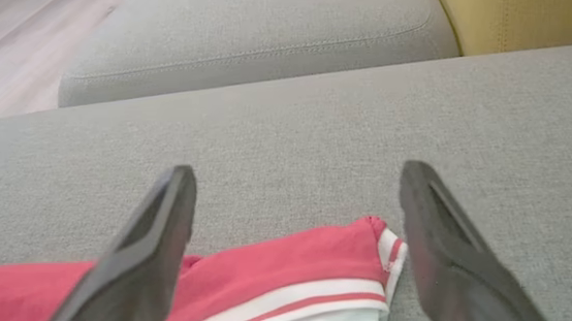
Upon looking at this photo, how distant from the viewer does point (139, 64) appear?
68.1cm

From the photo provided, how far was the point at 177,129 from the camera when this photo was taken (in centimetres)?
42.6

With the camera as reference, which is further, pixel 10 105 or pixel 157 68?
pixel 10 105

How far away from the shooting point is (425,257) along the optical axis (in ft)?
0.290

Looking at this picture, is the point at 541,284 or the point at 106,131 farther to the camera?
the point at 106,131

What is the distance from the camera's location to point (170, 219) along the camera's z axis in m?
0.093

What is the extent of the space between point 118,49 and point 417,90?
464 millimetres

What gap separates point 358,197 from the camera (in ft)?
1.017

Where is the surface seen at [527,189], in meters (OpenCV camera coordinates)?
(0.139, 0.017, 0.292)

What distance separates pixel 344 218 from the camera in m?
0.297

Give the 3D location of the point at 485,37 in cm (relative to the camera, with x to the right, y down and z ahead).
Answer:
(23.7, -14.6, 59.5)

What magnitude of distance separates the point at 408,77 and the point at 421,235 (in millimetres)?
365

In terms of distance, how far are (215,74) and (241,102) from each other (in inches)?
8.62

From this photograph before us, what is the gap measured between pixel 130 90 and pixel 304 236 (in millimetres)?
484

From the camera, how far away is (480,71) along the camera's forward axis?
1.399 ft

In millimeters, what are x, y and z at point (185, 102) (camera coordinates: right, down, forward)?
(-95, -55, 480)

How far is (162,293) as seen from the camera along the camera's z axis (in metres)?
0.086

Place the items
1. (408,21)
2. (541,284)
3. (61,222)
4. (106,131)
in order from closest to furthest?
(541,284), (61,222), (106,131), (408,21)

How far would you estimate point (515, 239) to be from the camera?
0.265 metres

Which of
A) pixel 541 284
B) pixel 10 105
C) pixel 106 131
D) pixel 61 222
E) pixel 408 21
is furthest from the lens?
pixel 10 105

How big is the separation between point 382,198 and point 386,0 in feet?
1.492
